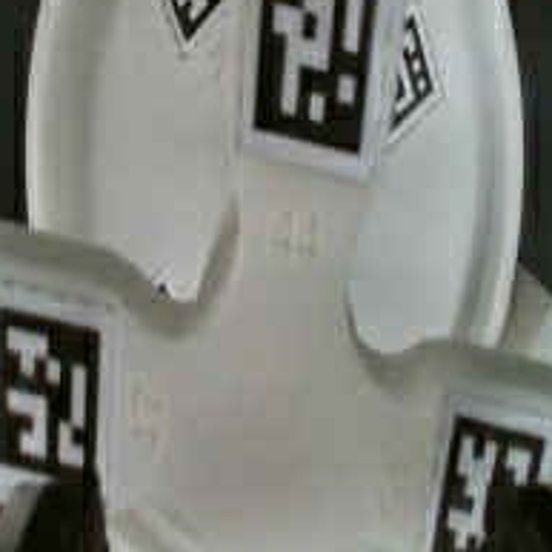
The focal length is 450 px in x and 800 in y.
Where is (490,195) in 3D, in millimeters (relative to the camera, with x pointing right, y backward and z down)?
(91, -193, -19)

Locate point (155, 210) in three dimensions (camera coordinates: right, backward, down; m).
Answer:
(-0.053, -0.200, -0.016)

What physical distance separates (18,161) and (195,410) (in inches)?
6.01

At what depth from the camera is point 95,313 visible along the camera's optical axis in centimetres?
8.6

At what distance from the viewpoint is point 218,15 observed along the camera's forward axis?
0.610ft

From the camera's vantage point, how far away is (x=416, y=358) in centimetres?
9.6

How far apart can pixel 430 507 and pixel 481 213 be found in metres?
0.12

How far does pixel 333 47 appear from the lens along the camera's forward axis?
0.08 m

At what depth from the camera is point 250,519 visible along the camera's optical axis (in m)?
0.10

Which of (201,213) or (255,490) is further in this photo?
(201,213)

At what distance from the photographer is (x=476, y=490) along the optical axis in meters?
0.10

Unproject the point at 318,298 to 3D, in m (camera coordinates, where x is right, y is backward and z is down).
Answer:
(0.008, -0.087, 0.002)

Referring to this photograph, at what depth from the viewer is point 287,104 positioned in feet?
0.26

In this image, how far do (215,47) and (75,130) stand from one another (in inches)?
2.48

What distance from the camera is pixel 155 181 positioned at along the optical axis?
198 millimetres

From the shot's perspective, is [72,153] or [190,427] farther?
[72,153]

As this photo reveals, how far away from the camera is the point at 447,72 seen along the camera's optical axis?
0.19 m

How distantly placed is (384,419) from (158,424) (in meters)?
0.05

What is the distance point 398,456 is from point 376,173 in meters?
0.04

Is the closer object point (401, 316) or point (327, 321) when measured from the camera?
point (327, 321)
